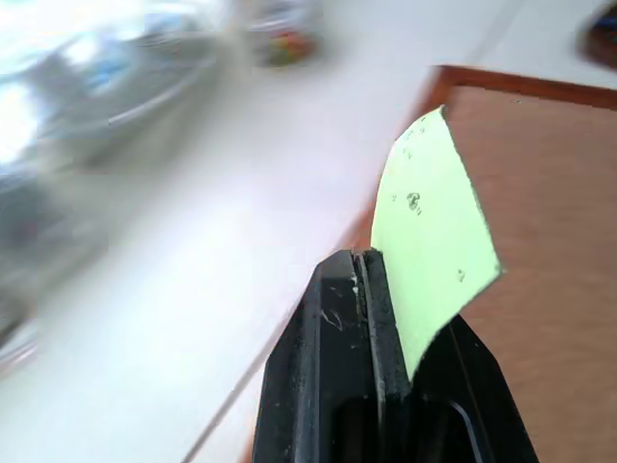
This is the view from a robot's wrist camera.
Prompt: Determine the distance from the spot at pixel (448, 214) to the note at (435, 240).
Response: about 0.004 metres

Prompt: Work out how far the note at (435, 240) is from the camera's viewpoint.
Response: about 0.063 metres

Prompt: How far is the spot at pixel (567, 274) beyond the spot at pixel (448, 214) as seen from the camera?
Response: about 0.142 metres

